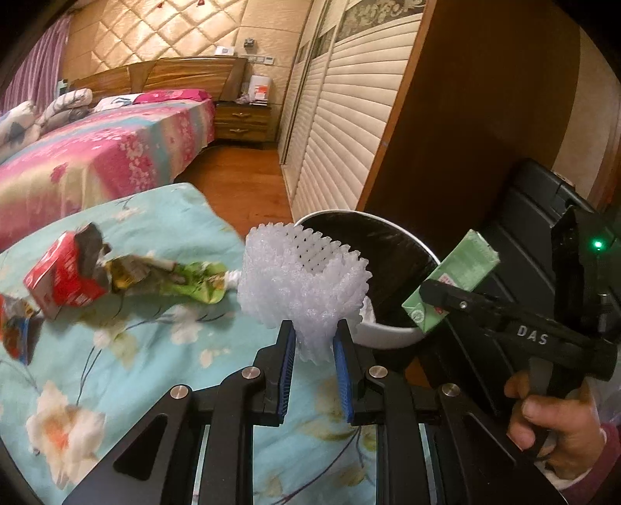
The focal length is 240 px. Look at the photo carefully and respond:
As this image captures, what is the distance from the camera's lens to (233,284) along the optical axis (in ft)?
0.730

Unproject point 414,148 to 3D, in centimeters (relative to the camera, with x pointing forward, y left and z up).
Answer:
(32.5, -15.6, 17.4)

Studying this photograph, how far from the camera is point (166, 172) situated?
2.972 feet

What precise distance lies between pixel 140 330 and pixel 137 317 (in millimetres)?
12

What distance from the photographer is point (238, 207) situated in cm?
120.6

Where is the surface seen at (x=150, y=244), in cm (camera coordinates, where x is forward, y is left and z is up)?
(24.2, 18.6, 2.1)

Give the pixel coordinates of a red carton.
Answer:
(64, 274)

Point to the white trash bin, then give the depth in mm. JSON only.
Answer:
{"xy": [392, 334], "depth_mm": 187}

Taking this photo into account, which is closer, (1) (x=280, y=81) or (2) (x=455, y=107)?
(2) (x=455, y=107)

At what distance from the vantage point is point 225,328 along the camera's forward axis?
19.9 centimetres

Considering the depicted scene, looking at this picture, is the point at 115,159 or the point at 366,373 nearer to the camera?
the point at 366,373

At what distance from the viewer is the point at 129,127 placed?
1.919 feet

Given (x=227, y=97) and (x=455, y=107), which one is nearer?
(x=455, y=107)

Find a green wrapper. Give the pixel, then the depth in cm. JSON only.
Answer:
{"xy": [183, 278], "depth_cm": 19.5}

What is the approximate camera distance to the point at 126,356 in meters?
0.152

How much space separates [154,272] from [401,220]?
1.259 ft

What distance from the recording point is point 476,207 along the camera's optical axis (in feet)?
1.315

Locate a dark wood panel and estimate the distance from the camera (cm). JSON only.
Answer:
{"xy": [466, 136], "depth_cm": 30.5}

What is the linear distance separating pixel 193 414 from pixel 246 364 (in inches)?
4.66

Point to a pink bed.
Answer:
[97,155]

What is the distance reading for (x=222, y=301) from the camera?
0.706ft

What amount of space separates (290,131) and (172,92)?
1.012m

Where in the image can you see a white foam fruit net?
(305,284)
